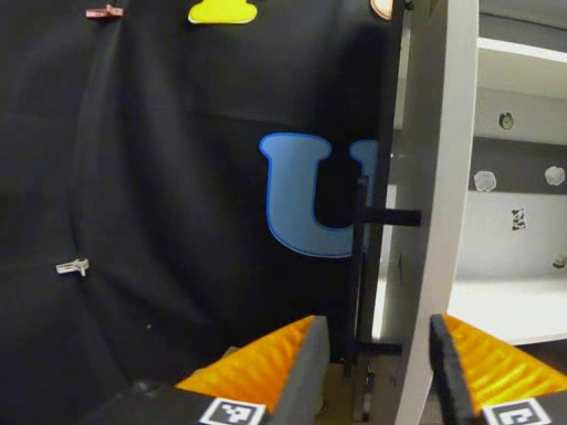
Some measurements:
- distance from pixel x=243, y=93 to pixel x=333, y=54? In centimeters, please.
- Approximately 10.0 centimeters
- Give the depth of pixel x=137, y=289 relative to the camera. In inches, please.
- Approximately 17.9 inches
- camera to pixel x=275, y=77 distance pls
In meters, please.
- Approximately 0.325 meters
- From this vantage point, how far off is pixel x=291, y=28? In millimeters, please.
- Approximately 305 millimeters
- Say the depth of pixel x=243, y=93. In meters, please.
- Approximately 0.338 meters
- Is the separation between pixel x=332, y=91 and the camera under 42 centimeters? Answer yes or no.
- Yes
